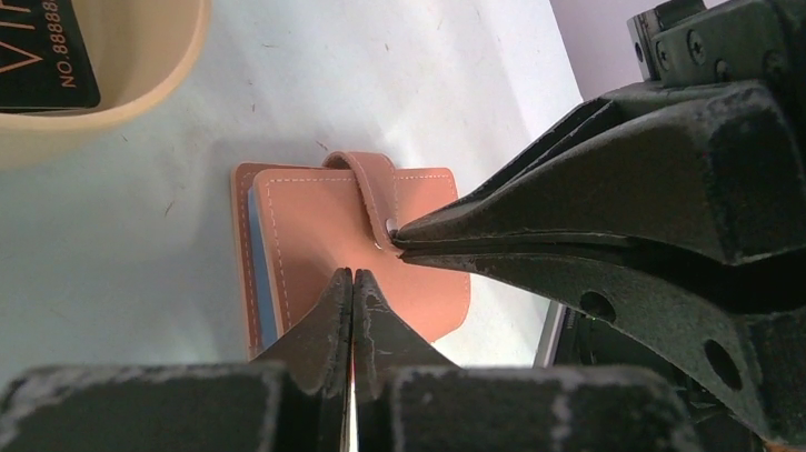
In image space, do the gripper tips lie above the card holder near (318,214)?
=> No.
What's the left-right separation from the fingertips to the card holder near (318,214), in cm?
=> Left 1.1 centimetres.
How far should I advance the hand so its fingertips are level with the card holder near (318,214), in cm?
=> 1.7 centimetres.
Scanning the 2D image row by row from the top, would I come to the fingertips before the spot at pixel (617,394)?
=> Yes.
